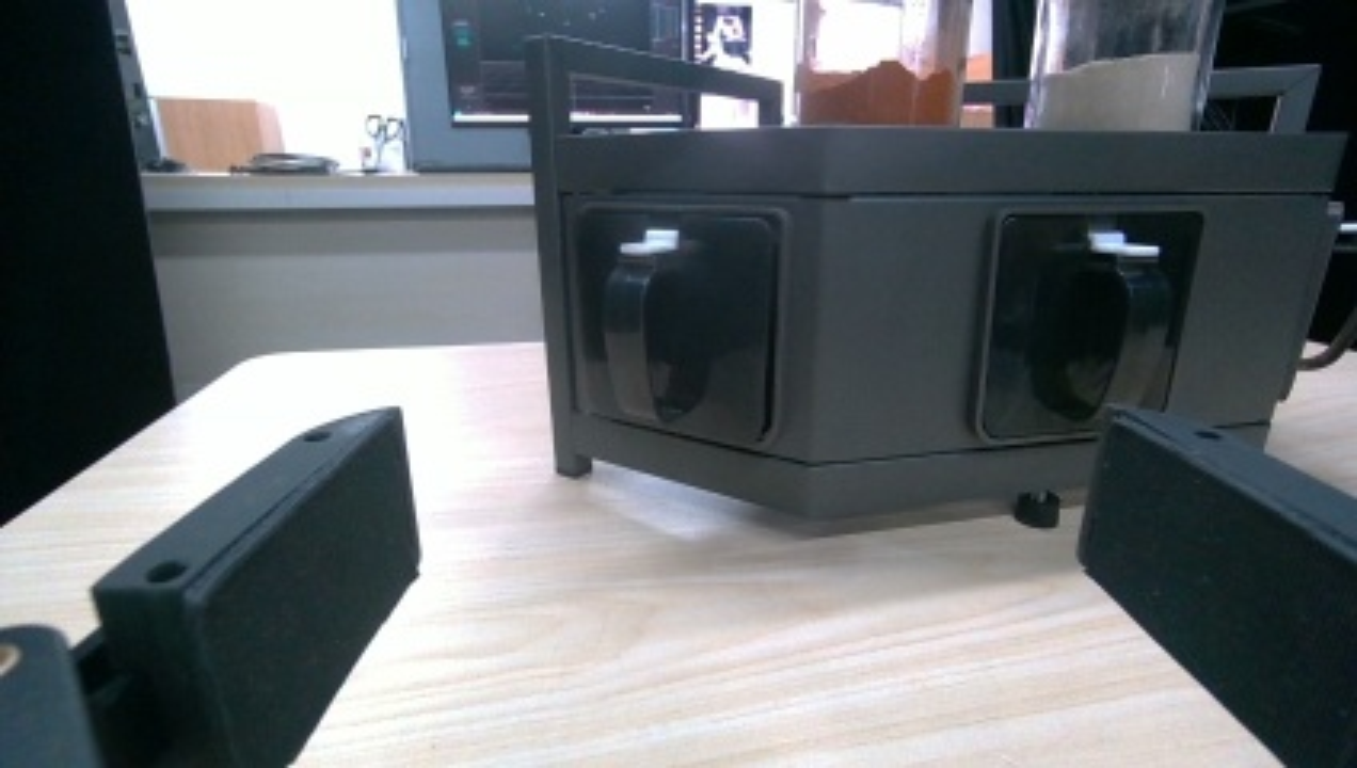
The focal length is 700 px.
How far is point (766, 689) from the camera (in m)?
0.174
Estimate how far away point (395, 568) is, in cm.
8.7
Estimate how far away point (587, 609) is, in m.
0.206
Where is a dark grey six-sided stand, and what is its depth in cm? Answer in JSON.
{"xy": [894, 337], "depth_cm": 22.5}
